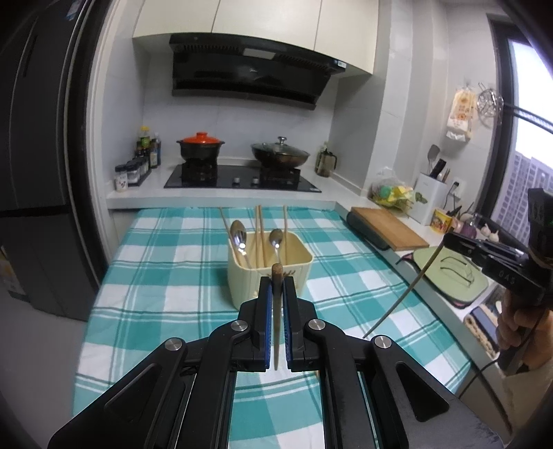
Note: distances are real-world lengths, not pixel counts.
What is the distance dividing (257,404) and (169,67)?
1527mm

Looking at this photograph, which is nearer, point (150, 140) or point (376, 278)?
point (376, 278)

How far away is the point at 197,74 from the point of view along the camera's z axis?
0.86 meters

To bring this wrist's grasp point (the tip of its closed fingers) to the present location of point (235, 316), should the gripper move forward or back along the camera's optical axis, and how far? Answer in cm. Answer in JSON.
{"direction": "forward", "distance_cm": 28.6}

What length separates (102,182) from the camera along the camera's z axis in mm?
621

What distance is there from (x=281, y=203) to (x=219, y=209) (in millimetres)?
265

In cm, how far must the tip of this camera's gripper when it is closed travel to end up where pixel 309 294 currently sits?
40.9

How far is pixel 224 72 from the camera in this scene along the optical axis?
0.90m

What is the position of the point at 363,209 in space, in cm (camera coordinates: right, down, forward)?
(38.7, -8.6, 87.9)

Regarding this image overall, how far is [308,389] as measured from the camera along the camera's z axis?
11.40 inches

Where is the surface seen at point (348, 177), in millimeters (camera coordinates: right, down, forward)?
(452, -315, 1229)

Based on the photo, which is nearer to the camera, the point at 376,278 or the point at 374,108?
the point at 376,278

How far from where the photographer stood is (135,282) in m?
0.43

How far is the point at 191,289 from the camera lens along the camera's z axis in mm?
458

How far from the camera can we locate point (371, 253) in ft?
2.36

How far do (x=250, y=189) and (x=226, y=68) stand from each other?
27.14 inches

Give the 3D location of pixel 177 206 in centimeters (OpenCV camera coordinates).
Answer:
(-38.6, -9.0, 78.1)

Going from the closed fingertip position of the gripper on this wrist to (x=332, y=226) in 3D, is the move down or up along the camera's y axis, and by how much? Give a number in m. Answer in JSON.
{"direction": "up", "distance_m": 0.043}

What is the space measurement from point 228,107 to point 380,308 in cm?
128.9

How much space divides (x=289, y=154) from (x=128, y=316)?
92.6 centimetres

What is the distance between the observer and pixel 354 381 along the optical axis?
1.85 inches

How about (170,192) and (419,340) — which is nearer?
(419,340)

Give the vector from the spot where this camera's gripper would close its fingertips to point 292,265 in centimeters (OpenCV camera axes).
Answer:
(3.5, 3.6, 27.2)

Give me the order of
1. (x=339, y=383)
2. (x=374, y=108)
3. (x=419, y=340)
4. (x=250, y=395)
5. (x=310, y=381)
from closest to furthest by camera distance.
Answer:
(x=339, y=383), (x=250, y=395), (x=310, y=381), (x=419, y=340), (x=374, y=108)

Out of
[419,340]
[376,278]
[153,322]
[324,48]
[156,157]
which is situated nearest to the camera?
[153,322]

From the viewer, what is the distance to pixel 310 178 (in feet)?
4.19

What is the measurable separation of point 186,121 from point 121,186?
0.63 metres
